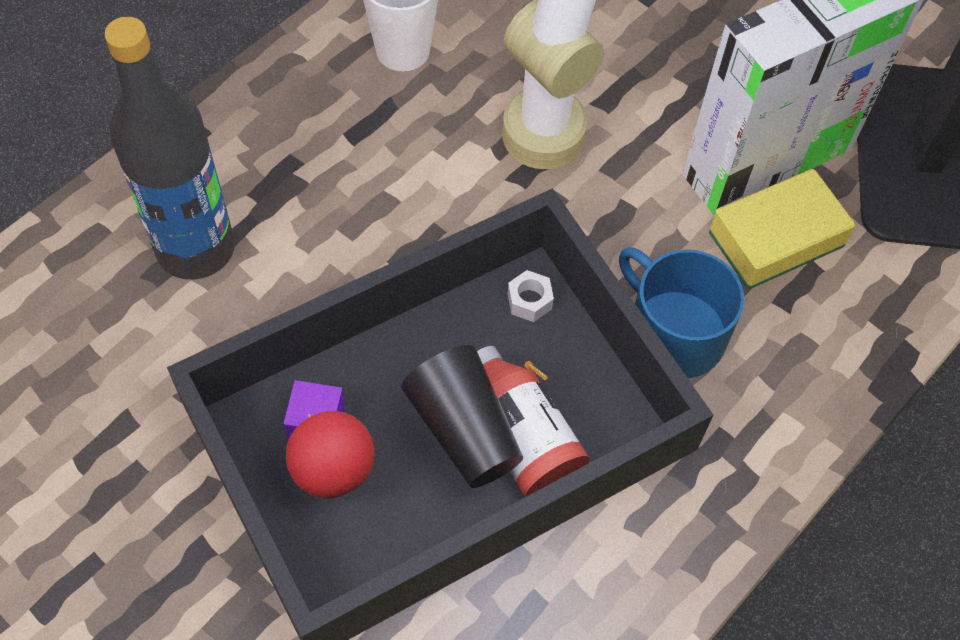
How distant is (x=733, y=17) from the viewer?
135.8cm

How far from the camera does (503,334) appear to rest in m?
1.162

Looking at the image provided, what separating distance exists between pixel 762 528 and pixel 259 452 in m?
0.441

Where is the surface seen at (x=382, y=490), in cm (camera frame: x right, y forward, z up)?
(-8.4, 108.7, -14.7)

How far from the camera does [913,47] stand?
134.4 cm

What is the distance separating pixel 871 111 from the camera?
1289mm

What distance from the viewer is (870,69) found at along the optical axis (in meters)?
1.145

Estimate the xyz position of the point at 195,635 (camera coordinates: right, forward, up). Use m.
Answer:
(-0.232, 1.026, -0.257)

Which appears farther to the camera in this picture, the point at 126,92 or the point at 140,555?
the point at 140,555

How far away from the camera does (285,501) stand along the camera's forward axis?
108.0 cm

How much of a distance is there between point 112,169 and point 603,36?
527 millimetres

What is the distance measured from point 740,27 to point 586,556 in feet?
1.527

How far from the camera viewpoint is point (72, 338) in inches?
45.36

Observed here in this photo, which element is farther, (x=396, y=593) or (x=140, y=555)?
(x=140, y=555)

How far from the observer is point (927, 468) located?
74.57 inches

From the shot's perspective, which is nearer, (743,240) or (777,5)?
(777,5)

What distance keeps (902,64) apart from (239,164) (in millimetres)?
701
